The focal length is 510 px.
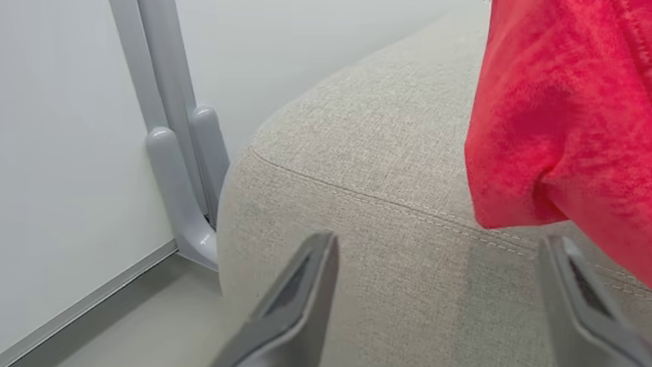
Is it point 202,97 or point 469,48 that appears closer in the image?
point 469,48

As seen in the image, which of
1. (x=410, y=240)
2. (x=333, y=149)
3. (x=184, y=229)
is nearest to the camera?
(x=410, y=240)

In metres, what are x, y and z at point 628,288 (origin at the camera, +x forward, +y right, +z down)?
(0.263, 0.178, 0.059)

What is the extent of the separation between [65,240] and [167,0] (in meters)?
0.31

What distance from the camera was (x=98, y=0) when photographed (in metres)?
0.61

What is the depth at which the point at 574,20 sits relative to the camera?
0.584 feet

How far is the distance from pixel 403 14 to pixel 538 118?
95.6 cm

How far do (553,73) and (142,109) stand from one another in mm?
582

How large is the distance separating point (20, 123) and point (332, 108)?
334 millimetres

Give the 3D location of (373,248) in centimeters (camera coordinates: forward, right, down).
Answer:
(36.1, 3.5, 4.7)

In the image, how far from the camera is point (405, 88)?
465mm

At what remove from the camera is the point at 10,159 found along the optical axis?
57.3 centimetres

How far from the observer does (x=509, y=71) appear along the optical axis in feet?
0.67

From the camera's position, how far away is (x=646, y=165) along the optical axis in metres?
0.17

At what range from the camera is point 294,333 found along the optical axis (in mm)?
85

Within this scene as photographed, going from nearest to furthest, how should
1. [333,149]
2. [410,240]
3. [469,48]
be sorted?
[410,240] < [333,149] < [469,48]

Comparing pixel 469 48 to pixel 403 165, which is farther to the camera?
pixel 469 48

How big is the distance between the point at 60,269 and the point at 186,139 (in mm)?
227

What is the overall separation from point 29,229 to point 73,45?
202 millimetres

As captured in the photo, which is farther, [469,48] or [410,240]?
[469,48]

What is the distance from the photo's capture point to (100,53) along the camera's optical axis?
622mm

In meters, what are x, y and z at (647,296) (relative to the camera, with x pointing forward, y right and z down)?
(0.260, 0.190, 0.064)

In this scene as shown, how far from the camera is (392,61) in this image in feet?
1.76
